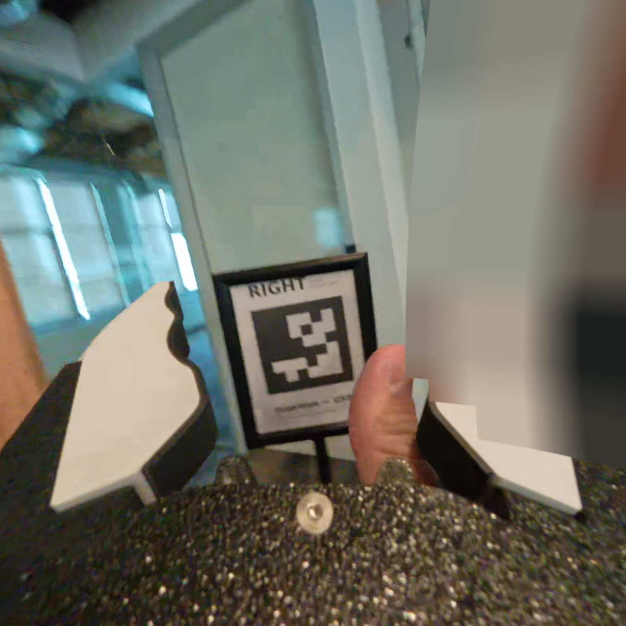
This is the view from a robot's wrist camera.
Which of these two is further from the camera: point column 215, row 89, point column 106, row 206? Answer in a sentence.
Between point column 106, row 206 and point column 215, row 89, the one that lies farther from the camera is point column 106, row 206.
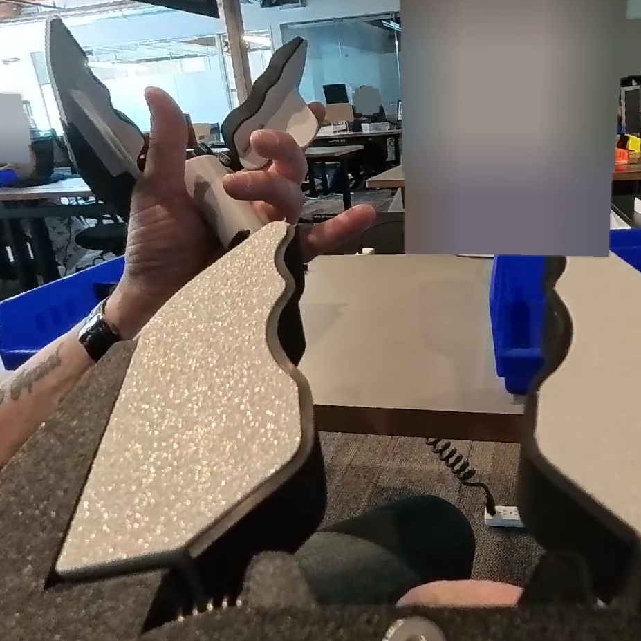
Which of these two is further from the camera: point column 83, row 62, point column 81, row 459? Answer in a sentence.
Between point column 81, row 459 and point column 83, row 62, the one that lies farther from the camera is point column 83, row 62.
